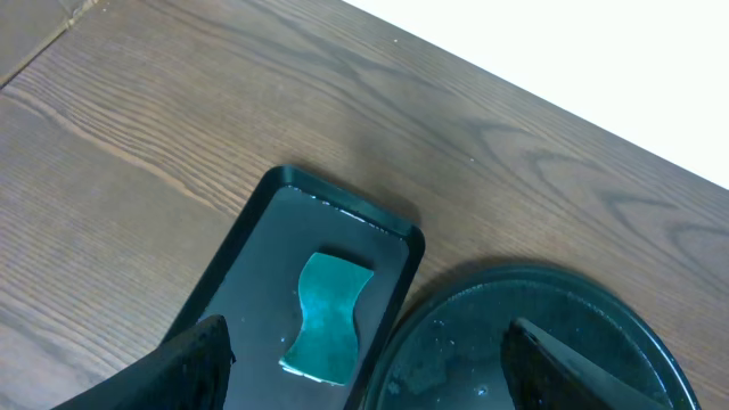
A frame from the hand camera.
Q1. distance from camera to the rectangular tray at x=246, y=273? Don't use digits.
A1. Forty centimetres.

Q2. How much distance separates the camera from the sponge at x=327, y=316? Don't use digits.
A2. Thirty-seven centimetres.

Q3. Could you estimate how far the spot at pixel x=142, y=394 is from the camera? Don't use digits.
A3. Six centimetres.

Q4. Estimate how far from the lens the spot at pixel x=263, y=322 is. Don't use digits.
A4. Thirty-eight centimetres.

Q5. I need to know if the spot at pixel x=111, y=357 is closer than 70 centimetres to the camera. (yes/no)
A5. Yes.

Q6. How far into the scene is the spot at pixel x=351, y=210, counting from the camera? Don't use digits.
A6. Forty-three centimetres.

